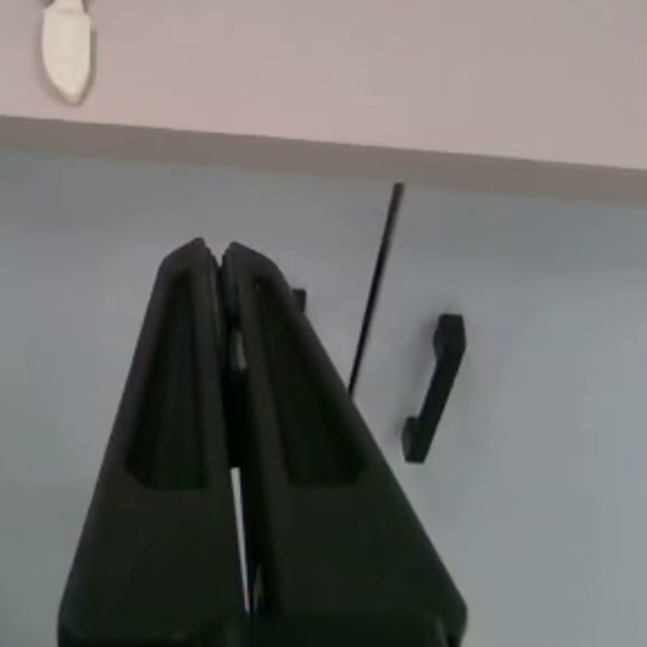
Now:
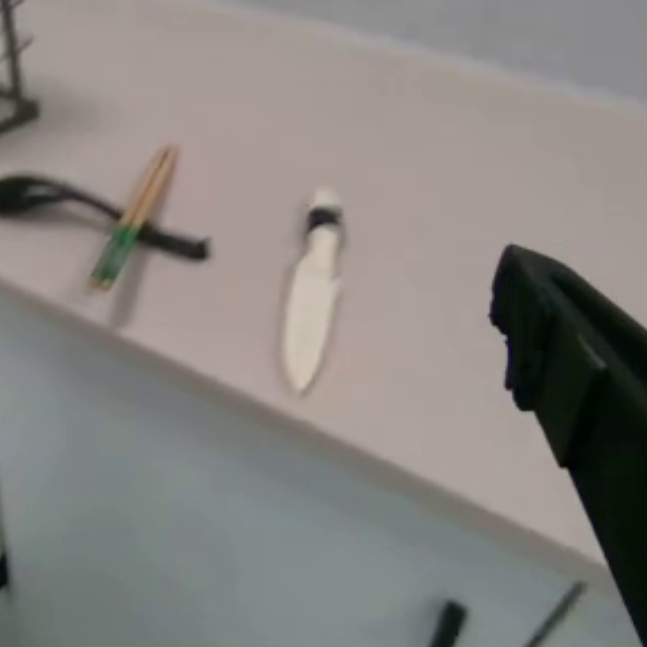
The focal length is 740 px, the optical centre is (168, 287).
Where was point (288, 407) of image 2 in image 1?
[68, 115]
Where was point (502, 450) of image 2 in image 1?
[291, 102]
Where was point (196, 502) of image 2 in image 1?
[8, 291]
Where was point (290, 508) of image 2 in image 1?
[104, 243]
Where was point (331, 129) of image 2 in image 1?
out of view
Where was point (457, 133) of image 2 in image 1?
out of view
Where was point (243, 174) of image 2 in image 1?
out of view
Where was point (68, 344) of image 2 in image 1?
out of view
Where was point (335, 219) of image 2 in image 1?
out of view
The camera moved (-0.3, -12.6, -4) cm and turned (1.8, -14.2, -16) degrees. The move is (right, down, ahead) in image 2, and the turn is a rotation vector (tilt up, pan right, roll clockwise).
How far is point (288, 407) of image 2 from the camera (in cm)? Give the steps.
In image 1: (68, 115)
Lens distortion: small
Without the rotation = (68, 115) rotated by (-1.8, 14.2, 16) degrees = (298, 143)
Shift in y = 143 - 407 = -264 px
Pixels from centre = 143 - 287 = -144 px
Depth = (focal length · move down - pixels from centre · move ahead) / shift = (740 · (-12.6) - (-144) · (-4)) / (-264) = (-9324 - 576) / (-264) = -9900 / (-264) = 37.5 cm
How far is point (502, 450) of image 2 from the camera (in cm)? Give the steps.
In image 1: (291, 102)
Lens distortion: small
Without the rotation = (291, 102) rotated by (-1.8, 14.2, 16) degrees = (536, 183)
Shift in y = 183 - 450 = -267 px
Pixels from centre = 183 - 287 = -104 px
Depth = (focal length · move down - pixels from centre · move ahead) / shift = (740 · (-12.6) - (-104) · (-4)) / (-267) = (-9324 - 416) / (-267) = -9740 / (-267) = 36.5 cm
